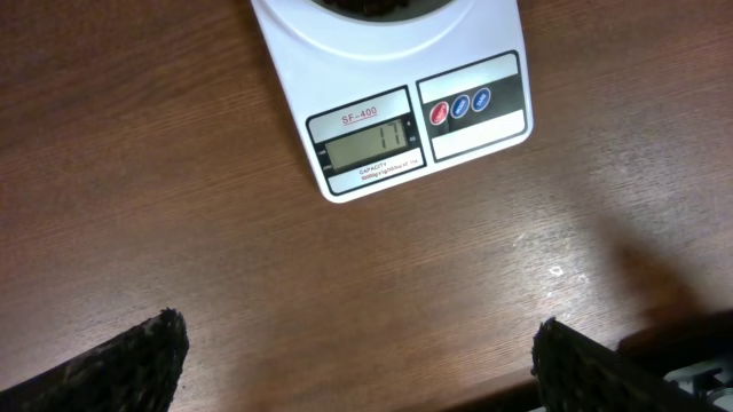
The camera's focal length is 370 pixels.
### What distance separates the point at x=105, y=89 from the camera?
238 millimetres.

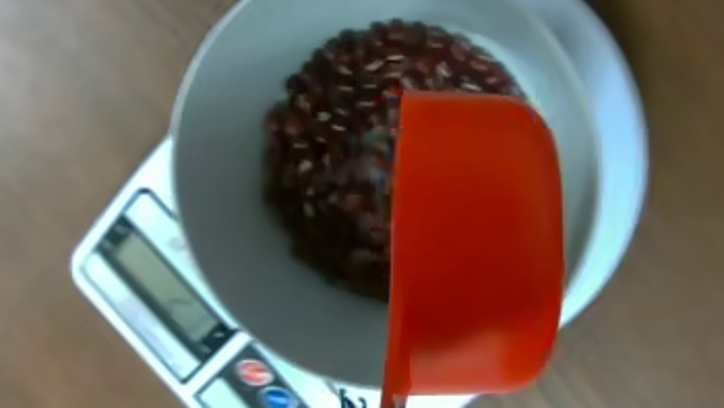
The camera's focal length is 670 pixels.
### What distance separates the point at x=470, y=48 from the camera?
208 millimetres.

